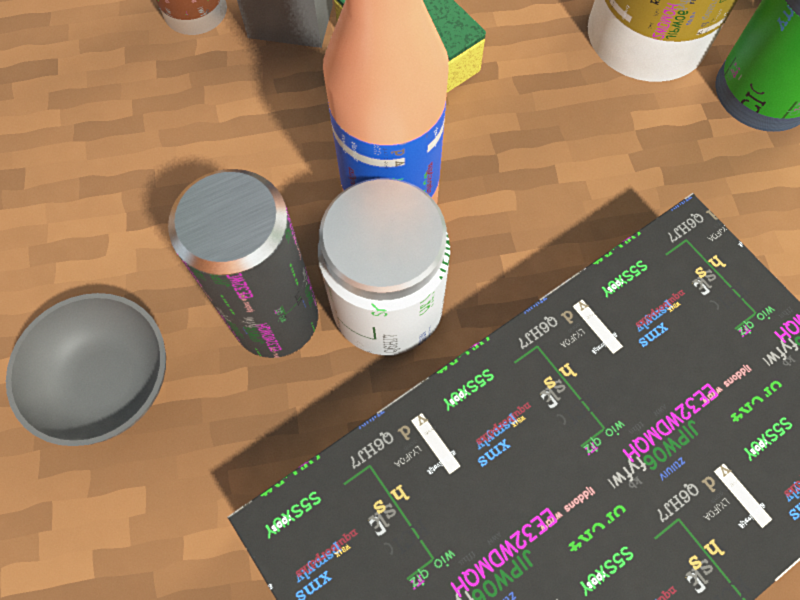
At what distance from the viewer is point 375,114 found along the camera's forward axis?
33.0 centimetres

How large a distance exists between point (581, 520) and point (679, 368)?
9.6 cm

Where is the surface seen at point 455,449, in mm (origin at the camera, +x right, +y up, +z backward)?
(28, -75, -360)

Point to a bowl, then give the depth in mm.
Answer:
(86,370), 426 mm

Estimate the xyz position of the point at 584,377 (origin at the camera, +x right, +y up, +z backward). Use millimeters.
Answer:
(96, -40, -374)

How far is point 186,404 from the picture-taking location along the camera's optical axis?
42.2 cm

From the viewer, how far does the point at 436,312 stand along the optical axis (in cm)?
40.2

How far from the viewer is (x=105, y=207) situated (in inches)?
18.53

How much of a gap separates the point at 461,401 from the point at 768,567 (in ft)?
0.538

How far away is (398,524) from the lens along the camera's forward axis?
347 mm

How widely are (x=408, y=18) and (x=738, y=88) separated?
0.934 ft

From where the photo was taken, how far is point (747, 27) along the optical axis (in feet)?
1.504

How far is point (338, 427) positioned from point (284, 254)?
0.131 metres

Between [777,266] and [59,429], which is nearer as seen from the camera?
[59,429]

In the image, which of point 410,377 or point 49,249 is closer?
point 410,377

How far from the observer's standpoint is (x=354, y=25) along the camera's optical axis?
11.89 inches

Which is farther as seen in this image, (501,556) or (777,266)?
(777,266)

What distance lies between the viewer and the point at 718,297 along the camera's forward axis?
38.9 centimetres
